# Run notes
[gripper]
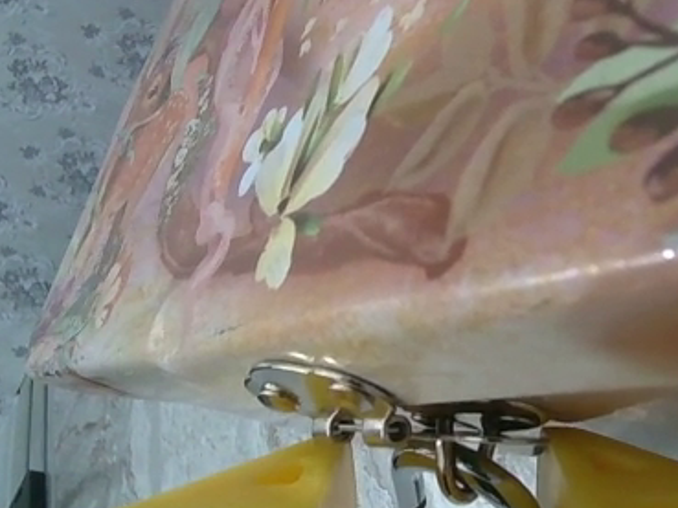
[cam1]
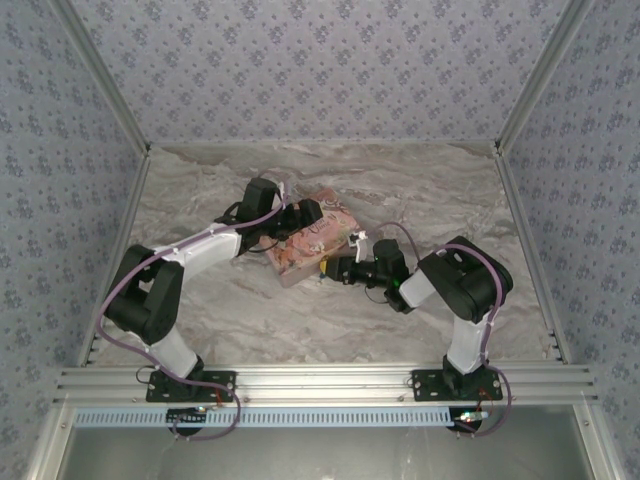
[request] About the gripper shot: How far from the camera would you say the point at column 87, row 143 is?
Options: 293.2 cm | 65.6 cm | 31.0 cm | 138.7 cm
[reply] 65.6 cm
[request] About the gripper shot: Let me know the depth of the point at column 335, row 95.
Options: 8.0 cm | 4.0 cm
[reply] 8.0 cm
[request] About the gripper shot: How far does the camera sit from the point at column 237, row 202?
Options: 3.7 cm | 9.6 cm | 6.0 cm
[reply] 9.6 cm
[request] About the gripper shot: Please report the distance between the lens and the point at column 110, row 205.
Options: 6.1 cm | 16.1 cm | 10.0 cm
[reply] 16.1 cm
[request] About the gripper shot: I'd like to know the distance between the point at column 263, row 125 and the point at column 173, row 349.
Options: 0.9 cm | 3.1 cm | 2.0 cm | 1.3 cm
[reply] 3.1 cm
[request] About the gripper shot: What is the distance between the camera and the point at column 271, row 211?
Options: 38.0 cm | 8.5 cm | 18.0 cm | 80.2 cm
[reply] 8.5 cm
